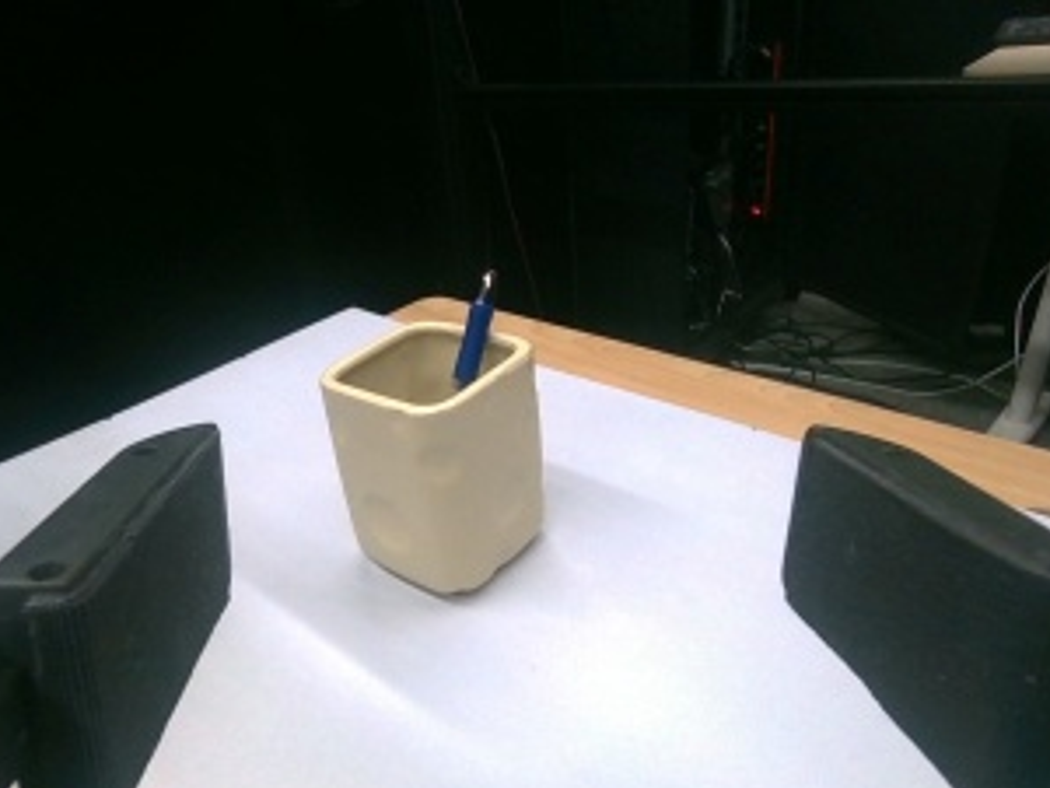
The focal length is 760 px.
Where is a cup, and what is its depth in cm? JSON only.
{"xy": [435, 443], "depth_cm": 32.0}
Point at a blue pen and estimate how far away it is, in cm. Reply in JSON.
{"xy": [470, 341], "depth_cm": 36.8}
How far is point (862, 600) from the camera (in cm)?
8.3
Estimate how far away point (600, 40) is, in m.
1.465
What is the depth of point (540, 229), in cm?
163.9
